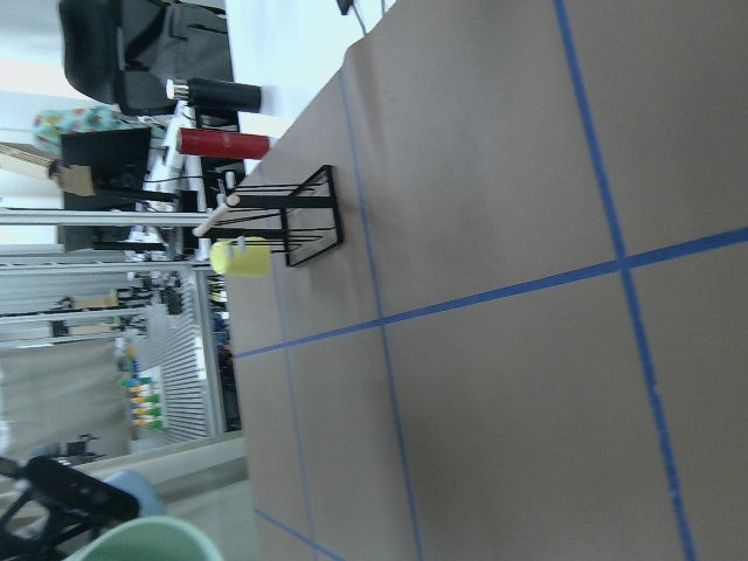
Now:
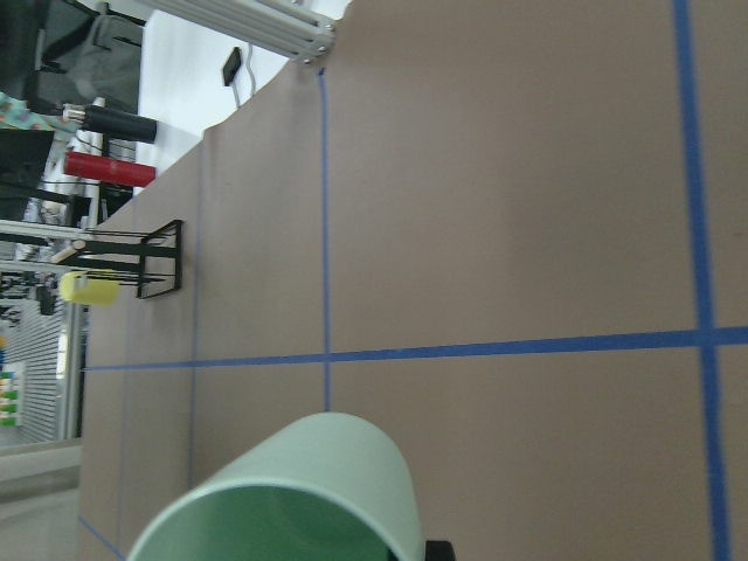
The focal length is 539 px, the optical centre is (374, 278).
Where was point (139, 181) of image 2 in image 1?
[254, 152]
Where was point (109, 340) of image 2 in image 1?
[257, 322]
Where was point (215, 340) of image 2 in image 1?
[410, 287]
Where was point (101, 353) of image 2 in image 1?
[250, 336]
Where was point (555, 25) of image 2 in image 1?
out of view
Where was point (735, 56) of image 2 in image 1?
out of view
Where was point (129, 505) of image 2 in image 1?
[318, 490]
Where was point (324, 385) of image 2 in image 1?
[623, 300]
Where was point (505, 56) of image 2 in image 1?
out of view
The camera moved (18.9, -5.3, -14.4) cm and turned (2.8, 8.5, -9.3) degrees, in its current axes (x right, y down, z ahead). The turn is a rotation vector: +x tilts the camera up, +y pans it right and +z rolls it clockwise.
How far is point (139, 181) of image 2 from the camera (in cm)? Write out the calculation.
Match in image 1: (254, 152)
Lens distortion: small
With the camera's turn undone = (254, 152) rotated by (-2.8, -8.5, 9.3) degrees = (190, 150)
Shift in x = 190 - 139 = 51 px
Pixels from centre = 190 - 374 = -184 px
Depth = (focal length * move right - pixels from centre * move ahead) / shift = (539 * 18.9 - (-184) * (-14.4)) / 51 = (10187.1 - 2649.6) / 51 = 7537.5 / 51 = 147.8 cm
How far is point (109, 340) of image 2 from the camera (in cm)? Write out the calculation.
Match in image 1: (257, 322)
Lens distortion: small
With the camera's turn undone = (257, 322) rotated by (-2.8, -8.5, 9.3) degrees = (161, 324)
Shift in x = 161 - 109 = 52 px
Pixels from centre = 161 - 374 = -213 px
Depth = (focal length * move right - pixels from centre * move ahead) / shift = (539 * 18.9 - (-213) * (-14.4)) / 52 = (10187.1 - 3067.2) / 52 = 7119.9 / 52 = 136.9 cm
